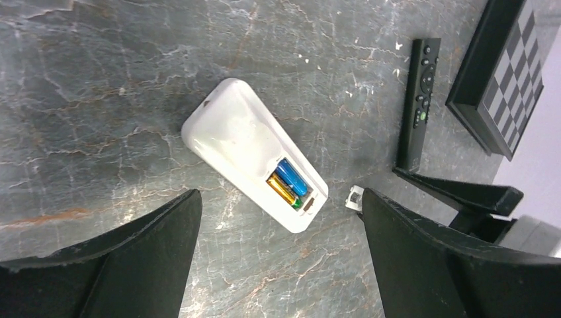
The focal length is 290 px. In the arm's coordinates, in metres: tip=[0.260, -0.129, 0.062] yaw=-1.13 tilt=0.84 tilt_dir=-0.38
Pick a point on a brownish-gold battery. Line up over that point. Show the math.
Brownish-gold battery: at (275, 181)
Where the gripper would land: (245, 175)
Gap right in the image ≈ 0.024 m
Gap up in the image ≈ -0.012 m
Image right, in the arm's axes = (cos(yaw), sin(yaw)) = (cos(-1.13), sin(-1.13)) = (0.427, -0.904)
Image up, in the arm's axes = (-sin(yaw), cos(yaw)) = (0.904, 0.427)
Move = gap right × image right + gap up × image up = 0.024 × (0.427, -0.904) + (-0.012) × (0.904, 0.427) = (-0.001, -0.027) m
New position = tip + move = (0.260, -0.129) + (-0.001, -0.027) = (0.259, -0.156) m
Length of the move = √((-0.001)² + (-0.027)²) = 0.027 m
Lined up to begin with (within 0.02 m)? 0.027 ≥ 0.02, so no
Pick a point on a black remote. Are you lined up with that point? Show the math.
Black remote: at (425, 50)
Where the gripper would land: (245, 175)
Gap right in the image ≈ 0.211 m
Gap up in the image ≈ 0.073 m
Image right, in the arm's axes = (cos(yaw), sin(yaw)) = (cos(-1.13), sin(-1.13)) = (0.427, -0.904)
Image up, in the arm's axes = (-sin(yaw), cos(yaw)) = (0.904, 0.427)
Move = gap right × image right + gap up × image up = 0.211 × (0.427, -0.904) + 0.073 × (0.904, 0.427) = (0.156, -0.160) m
New position = tip + move = (0.260, -0.129) + (0.156, -0.160) = (0.416, -0.289) m
Length of the move = √(0.156² + (-0.160)²) = 0.223 m
Lined up (within 0.02 m)? 0.223 ≥ 0.02, so no
